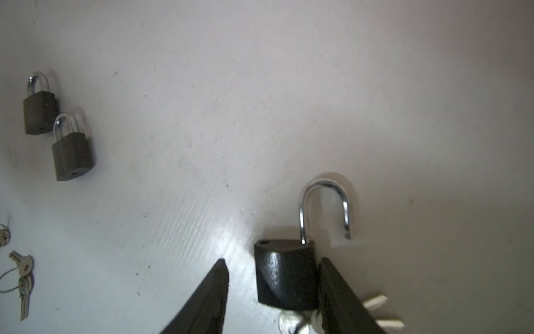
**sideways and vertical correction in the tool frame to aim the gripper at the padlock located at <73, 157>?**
Left by 6.1 inches / up by 1.0 inches.

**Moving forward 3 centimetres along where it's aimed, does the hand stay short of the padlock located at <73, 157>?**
Yes.

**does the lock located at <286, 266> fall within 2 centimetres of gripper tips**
Yes.

